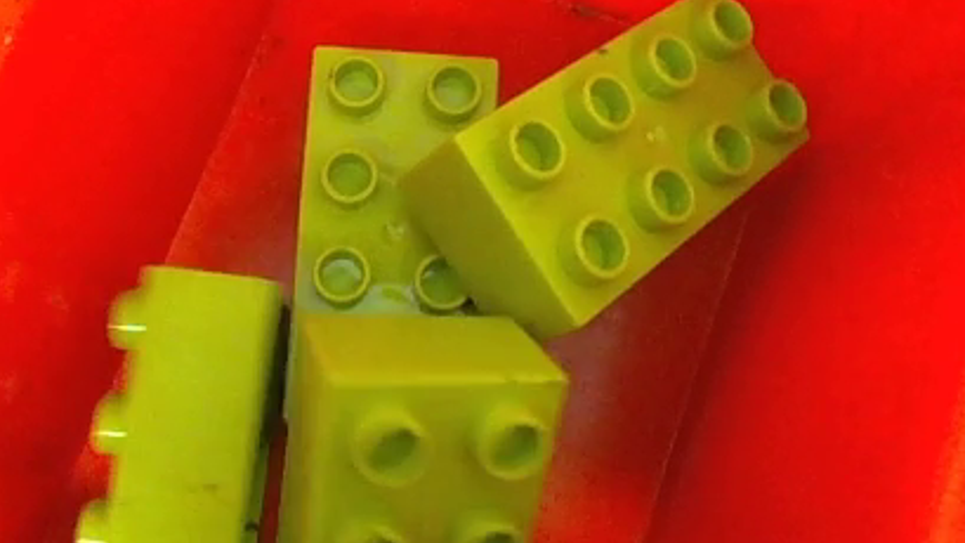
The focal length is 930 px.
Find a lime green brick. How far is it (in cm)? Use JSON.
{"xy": [182, 428], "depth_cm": 13.0}
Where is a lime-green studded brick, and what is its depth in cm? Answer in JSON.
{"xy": [560, 197], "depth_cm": 12.9}
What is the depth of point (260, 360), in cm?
13.2
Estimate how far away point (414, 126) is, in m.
0.149
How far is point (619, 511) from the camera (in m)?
0.159
